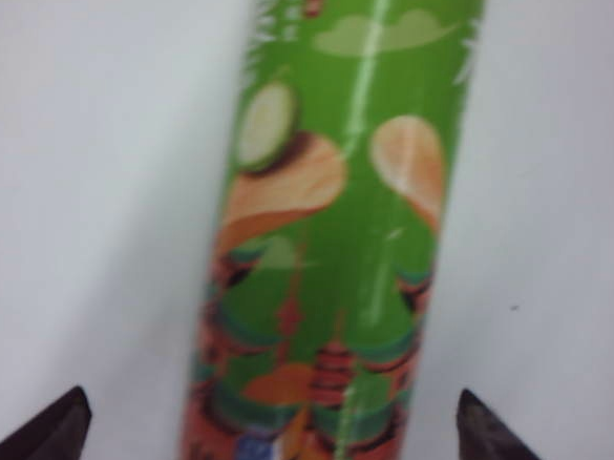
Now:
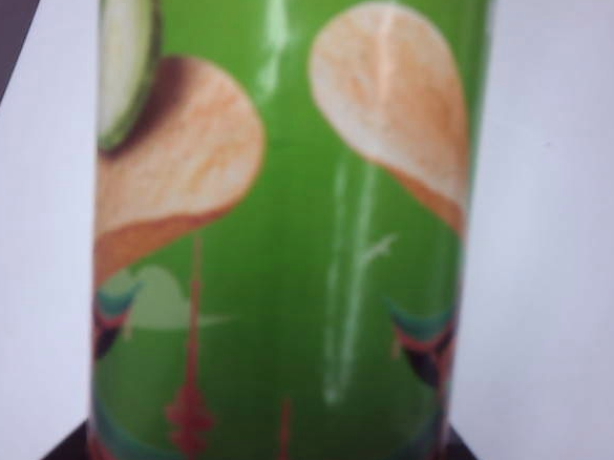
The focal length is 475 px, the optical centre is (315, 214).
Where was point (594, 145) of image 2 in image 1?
out of view
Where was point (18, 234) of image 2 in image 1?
out of view
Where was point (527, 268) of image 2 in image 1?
[597, 41]
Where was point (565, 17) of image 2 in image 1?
out of view
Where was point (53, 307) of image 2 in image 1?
out of view
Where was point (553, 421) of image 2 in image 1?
[581, 229]
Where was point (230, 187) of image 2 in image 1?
moved
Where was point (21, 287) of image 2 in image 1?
out of view
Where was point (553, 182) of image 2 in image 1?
out of view
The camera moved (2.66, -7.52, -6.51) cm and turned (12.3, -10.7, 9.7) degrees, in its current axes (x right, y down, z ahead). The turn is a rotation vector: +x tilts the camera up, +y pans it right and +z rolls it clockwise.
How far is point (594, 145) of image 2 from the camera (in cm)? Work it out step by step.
In image 1: out of view, so can't triangulate
Depth ≈ 24.1 cm
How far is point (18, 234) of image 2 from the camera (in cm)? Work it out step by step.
In image 1: out of view, so can't triangulate
Depth ≈ 29.9 cm
